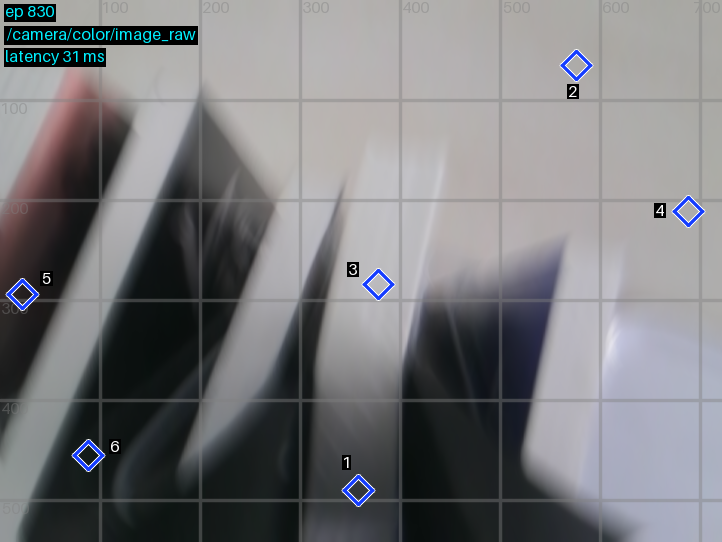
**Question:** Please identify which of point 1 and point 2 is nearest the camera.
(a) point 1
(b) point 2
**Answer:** a

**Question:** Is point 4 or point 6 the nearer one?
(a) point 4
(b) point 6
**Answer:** b

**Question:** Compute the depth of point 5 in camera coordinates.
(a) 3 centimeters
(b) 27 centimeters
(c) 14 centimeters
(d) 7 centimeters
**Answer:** c

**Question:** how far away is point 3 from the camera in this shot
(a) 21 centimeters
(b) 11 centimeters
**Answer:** b

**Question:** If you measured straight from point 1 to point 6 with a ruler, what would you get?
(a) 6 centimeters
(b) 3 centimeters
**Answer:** a

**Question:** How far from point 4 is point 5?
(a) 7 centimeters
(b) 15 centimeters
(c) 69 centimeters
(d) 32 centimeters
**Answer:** d

